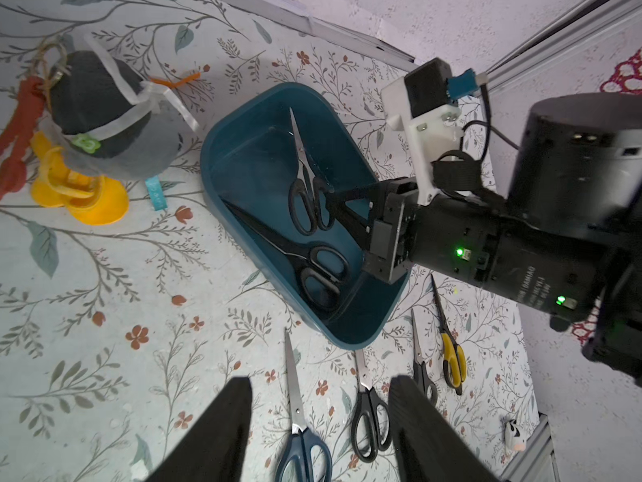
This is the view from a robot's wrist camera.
<question>Check the distance from my fingertips to the dark-blue-handled scissors @ <309, 184>. Use centimetres.</question>
<answer>20 cm</answer>
